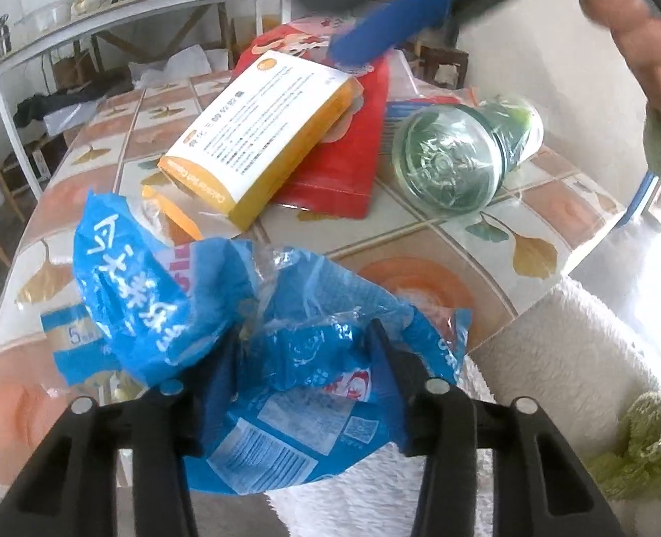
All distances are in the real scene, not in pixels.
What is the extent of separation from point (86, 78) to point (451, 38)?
2377 mm

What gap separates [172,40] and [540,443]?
2133 millimetres

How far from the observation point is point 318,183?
0.189 metres

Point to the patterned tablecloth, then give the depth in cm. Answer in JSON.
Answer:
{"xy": [432, 244], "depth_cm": 18.1}

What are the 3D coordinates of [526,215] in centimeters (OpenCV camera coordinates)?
(15.5, -3.9, 20.8)

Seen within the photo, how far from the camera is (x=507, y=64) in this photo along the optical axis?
132.9 centimetres

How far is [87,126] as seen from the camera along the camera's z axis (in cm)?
34.6

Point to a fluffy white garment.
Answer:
(558,335)

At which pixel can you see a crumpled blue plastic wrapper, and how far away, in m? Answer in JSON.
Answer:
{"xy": [213, 314], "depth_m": 0.092}

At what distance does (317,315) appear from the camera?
0.377 ft

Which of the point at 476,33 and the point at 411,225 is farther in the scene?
the point at 476,33

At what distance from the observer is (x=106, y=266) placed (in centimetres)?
8.0

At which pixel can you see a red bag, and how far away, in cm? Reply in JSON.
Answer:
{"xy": [345, 172], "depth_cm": 19.1}

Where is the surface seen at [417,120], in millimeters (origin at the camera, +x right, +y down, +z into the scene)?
(55, -90, 173)

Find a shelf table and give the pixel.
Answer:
(126,19)

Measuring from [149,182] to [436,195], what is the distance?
22.2cm

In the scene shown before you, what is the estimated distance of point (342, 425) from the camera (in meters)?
0.102

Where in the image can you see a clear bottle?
(457, 157)

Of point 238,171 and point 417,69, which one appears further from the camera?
point 417,69

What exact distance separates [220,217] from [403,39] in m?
0.128

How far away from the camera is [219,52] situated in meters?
1.245

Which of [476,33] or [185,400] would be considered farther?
[476,33]

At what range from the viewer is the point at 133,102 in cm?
41.9
